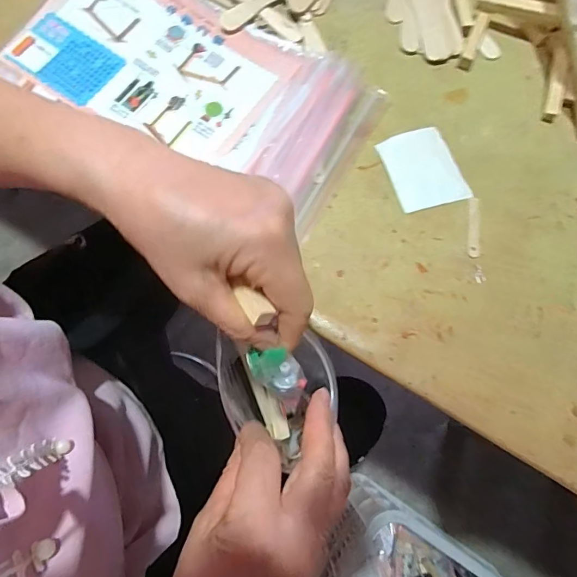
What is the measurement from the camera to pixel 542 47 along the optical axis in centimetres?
37.5

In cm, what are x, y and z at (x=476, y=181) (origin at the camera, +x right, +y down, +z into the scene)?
(15.1, -8.6, 33.6)

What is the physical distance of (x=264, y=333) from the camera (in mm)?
226

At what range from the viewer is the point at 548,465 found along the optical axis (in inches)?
10.87

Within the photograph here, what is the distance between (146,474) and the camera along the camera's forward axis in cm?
37.8

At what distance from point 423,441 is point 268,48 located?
36.28 inches

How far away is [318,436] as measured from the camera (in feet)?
0.771

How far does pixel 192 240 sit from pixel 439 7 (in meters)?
0.342

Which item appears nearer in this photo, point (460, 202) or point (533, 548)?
point (460, 202)

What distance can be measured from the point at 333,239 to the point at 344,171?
0.059 meters

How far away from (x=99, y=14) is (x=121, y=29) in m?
0.022

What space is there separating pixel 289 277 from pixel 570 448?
22.9cm

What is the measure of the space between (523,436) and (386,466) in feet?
2.552

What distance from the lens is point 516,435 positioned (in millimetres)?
279

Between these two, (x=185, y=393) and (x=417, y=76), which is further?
(x=185, y=393)

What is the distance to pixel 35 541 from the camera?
23.1cm

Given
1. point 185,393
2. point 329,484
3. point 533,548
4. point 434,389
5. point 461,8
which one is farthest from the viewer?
point 533,548

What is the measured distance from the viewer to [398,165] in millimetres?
334

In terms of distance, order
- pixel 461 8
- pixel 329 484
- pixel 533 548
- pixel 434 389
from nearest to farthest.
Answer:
pixel 329 484 → pixel 434 389 → pixel 461 8 → pixel 533 548

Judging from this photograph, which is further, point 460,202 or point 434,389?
point 460,202

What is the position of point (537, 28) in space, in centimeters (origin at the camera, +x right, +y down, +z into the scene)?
(22.0, -23.0, 37.0)

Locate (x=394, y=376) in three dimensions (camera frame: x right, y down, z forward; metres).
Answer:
(0.073, 0.061, 0.288)

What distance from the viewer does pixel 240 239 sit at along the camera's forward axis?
0.194m
